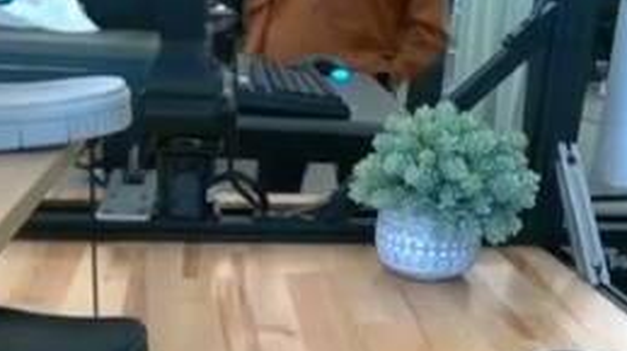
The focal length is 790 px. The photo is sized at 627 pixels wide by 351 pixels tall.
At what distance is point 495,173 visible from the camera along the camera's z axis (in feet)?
2.108

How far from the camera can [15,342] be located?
44.7 cm

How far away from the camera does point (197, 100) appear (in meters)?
0.670

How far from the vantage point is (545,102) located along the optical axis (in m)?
0.754

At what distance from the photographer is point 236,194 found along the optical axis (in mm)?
796

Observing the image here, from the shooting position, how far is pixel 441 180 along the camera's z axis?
0.646 metres

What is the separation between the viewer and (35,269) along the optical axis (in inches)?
24.28

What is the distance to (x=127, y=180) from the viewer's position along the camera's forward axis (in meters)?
0.761

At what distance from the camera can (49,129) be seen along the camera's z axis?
444mm
